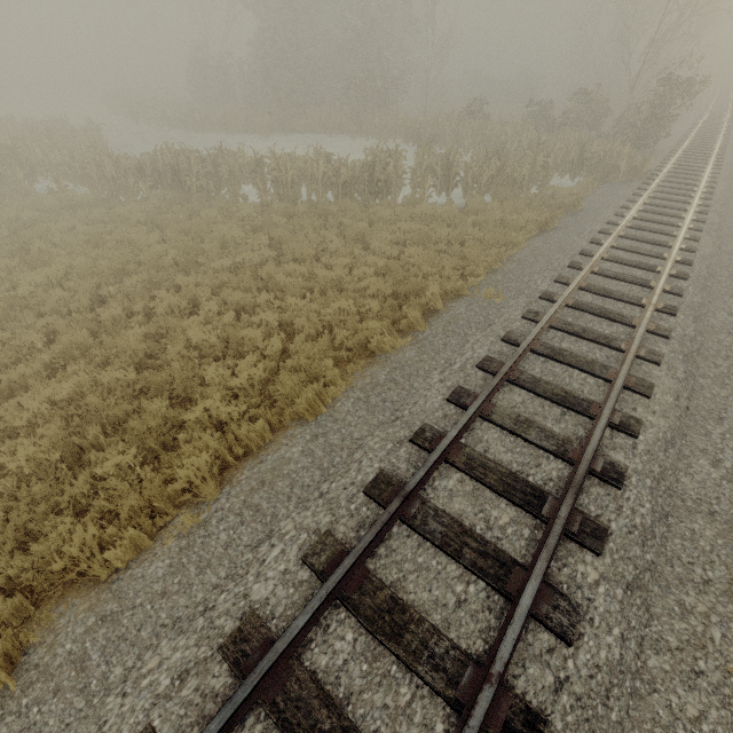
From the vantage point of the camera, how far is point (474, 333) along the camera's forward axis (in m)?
7.45

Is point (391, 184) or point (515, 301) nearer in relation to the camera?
point (515, 301)

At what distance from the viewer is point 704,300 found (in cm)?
836

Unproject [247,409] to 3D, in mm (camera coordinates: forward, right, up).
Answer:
(6566, -2124, -770)

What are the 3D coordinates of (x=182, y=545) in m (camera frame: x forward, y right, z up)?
(4.25, -2.13, -2.08)

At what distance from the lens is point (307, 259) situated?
10586 millimetres

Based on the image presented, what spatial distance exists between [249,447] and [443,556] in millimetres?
3308

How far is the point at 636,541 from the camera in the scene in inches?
164

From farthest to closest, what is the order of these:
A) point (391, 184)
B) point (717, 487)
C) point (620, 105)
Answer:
point (620, 105), point (391, 184), point (717, 487)

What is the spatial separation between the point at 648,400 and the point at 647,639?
3.56 metres

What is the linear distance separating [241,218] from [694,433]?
1409 cm

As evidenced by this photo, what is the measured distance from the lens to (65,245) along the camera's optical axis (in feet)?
38.2

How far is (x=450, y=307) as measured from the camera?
28.2 feet

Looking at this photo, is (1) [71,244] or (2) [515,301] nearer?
(2) [515,301]

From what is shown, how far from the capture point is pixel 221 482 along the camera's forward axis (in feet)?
16.9

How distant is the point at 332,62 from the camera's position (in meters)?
30.8

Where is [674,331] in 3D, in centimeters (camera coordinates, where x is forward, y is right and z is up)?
(727, 610, 69)

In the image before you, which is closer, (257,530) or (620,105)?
(257,530)

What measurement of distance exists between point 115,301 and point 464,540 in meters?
9.21

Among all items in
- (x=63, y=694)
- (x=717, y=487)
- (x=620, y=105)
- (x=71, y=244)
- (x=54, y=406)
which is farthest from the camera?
(x=620, y=105)
